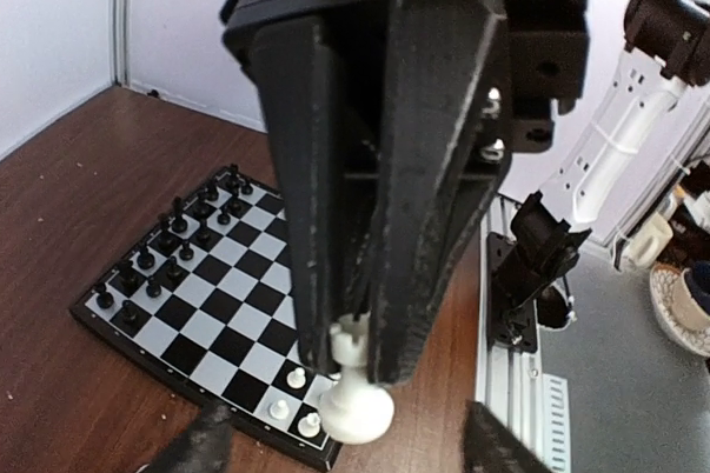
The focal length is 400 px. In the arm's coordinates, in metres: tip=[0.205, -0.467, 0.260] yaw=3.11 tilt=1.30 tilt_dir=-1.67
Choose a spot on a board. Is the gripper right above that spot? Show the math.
Board: at (217, 335)
Going straight down, the gripper lands at: (348, 423)
Offset right in the image ~ -0.069 m
Offset up in the image ~ 0.151 m
Image right, in the arm's axes = (cos(yaw), sin(yaw)) = (cos(3.11), sin(3.11)) = (-1.000, 0.032)
Image up, in the arm's axes = (-sin(yaw), cos(yaw)) = (-0.032, -1.000)
Move = offset right * image right + offset up * image up = -0.069 * (-1.000, 0.032) + 0.151 * (-0.032, -1.000) = (0.064, -0.153) m
Goal = tip + move = (0.205, -0.467) + (0.064, -0.153) = (0.269, -0.620) m
Distance to move = sqrt(0.064**2 + (-0.153)**2) = 0.166 m
Lined up (within 0.02 m)? 0.166 >= 0.02, so no
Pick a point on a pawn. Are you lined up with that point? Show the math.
Pawn: at (185, 253)
Going straight down, the gripper lands at: (348, 423)
Offset right in the image ~ -0.122 m
Offset up in the image ~ 0.234 m
Image right, in the arm's axes = (cos(yaw), sin(yaw)) = (cos(3.11), sin(3.11)) = (-1.000, 0.032)
Image up, in the arm's axes = (-sin(yaw), cos(yaw)) = (-0.032, -1.000)
Move = offset right * image right + offset up * image up = -0.122 * (-1.000, 0.032) + 0.234 * (-0.032, -1.000) = (0.115, -0.238) m
Goal = tip + move = (0.205, -0.467) + (0.115, -0.238) = (0.320, -0.705) m
Distance to move = sqrt(0.115**2 + (-0.238)**2) = 0.264 m
Lined up (within 0.02 m)? 0.264 >= 0.02, so no
